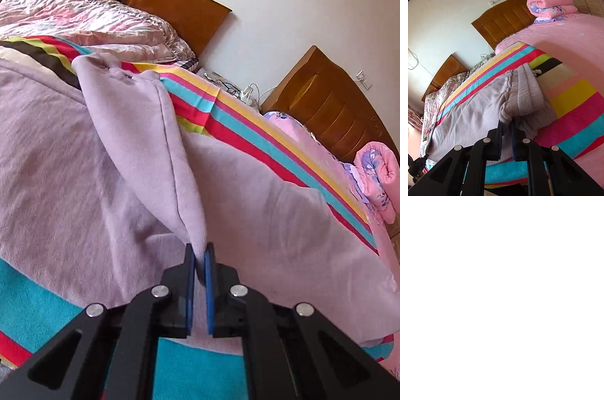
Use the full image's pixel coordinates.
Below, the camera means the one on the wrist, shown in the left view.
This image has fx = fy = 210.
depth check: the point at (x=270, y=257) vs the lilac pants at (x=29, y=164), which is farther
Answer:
the point at (x=270, y=257)
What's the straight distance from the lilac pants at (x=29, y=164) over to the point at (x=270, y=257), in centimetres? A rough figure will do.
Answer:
about 24 centimetres
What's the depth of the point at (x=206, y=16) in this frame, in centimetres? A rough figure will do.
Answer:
about 103 centimetres
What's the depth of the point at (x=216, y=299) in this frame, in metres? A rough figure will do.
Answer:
about 0.07 metres
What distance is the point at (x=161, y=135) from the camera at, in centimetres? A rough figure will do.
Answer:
about 17 centimetres
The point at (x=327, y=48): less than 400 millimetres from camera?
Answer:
no
